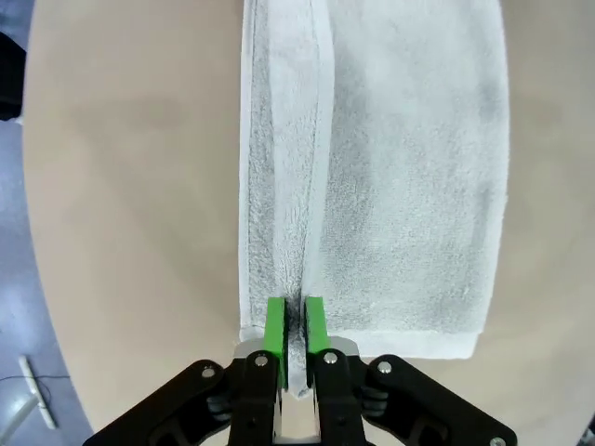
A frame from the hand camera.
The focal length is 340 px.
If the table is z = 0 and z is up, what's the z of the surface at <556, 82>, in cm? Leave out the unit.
0.0
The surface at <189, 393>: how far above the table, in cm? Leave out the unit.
11.2
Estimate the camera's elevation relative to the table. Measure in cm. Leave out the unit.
19.5
